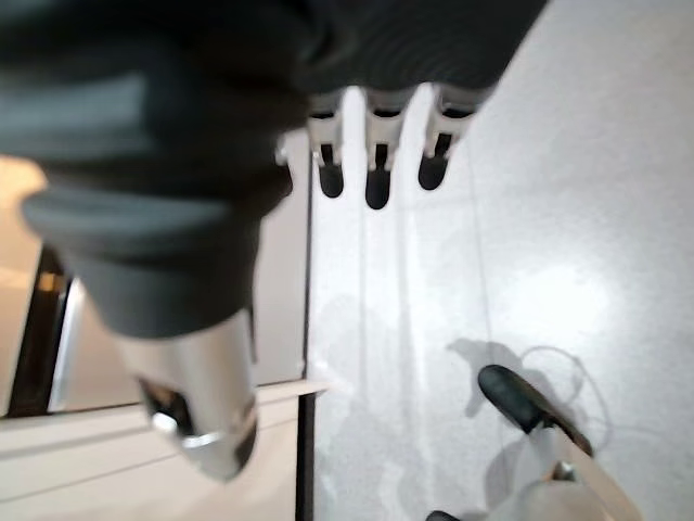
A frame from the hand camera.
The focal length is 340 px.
lens-to-pixel (369, 460) distance (millimeters) ... 709
pixel (62, 48) z distance from camera (millimeters) ... 65
pixel (204, 286) or pixel (510, 56) nearer camera ... pixel (510, 56)
sensor-to-pixel (371, 289) distance (millimeters) ... 804
pixel (543, 67) depth (millimeters) ... 692
distance camera to pixel (143, 173) (millimeters) ... 82
distance between pixel (204, 286) and pixel (62, 48) (millimeters) ... 65
